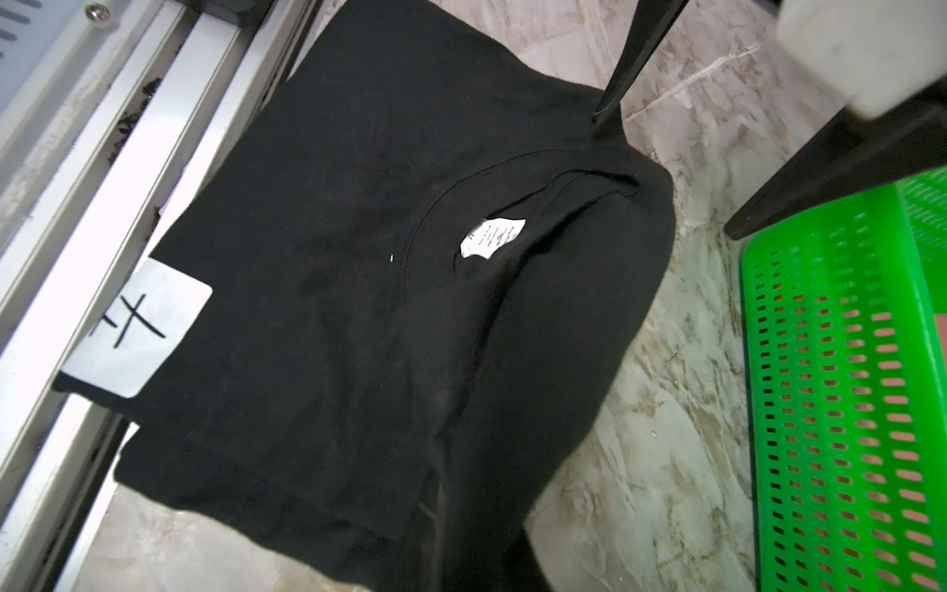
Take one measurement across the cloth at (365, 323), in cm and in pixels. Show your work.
Actual size: about 27.3 cm
Endpoints: (276, 494), (507, 51)
Size in the image = sqrt((507 - 276)^2 + (494 - 51)^2) = 500 px
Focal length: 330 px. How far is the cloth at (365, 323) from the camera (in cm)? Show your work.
Depth = focal length * actual size / size in the image = 330 * 27.3 / 500 = 18.0 cm
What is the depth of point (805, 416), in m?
0.187
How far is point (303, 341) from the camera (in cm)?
16.1
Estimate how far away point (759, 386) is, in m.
0.216
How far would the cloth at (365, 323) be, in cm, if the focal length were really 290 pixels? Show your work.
Depth = focal length * actual size / size in the image = 290 * 27.3 / 500 = 15.8 cm
